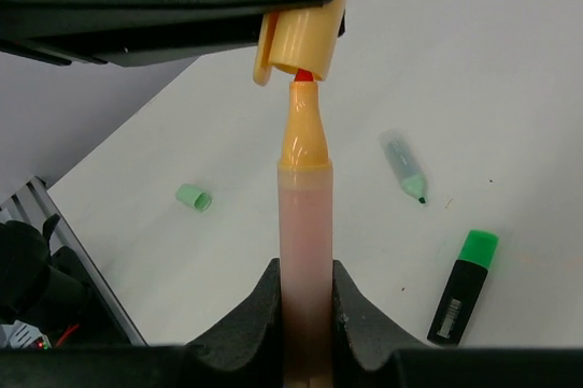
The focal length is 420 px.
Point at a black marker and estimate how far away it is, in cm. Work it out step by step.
Pixel: (469, 273)
Opposite edges: (448, 282), (479, 294)
Span in pixels = sqrt((479 - 448)**2 + (294 - 282)**2) = 33 px
Physical span ~ 2.6 cm
Distance from the camera = focal length * physical span / span in pixels = 420 * 2.6 / 33 = 33.1 cm
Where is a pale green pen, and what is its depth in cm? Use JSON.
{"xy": [409, 174], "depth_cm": 42.7}
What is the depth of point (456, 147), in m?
0.436
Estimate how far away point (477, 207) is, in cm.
39.2
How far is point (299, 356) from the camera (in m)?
0.113
